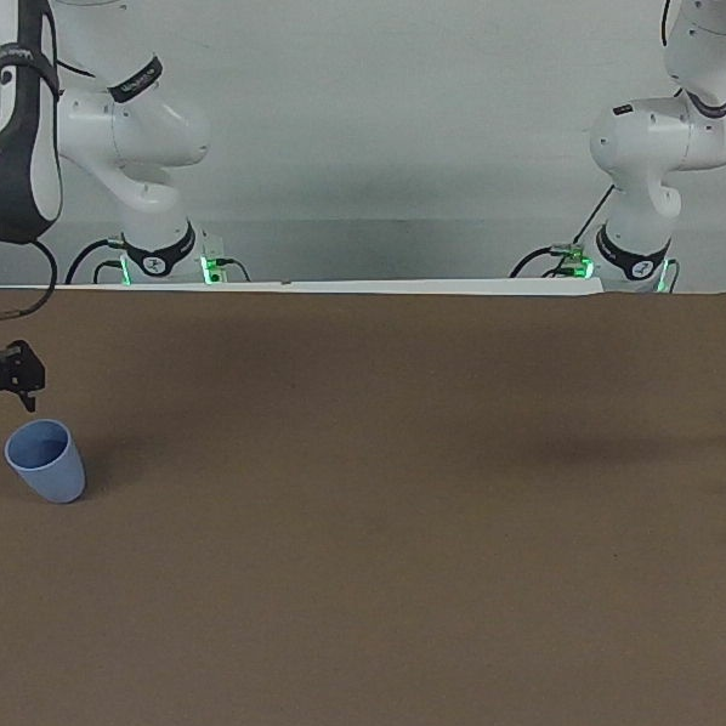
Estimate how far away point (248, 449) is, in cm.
105.5
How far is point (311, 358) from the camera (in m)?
1.161
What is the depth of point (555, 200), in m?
1.855
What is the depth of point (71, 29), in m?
0.975
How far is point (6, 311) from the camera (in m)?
1.204
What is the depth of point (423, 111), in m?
1.652
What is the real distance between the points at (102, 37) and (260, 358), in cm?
47.6
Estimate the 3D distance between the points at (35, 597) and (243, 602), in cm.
25.6
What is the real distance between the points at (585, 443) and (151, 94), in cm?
79.1
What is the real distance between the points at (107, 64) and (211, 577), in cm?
70.0
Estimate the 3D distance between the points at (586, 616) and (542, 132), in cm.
120.2
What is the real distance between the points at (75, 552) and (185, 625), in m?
0.183
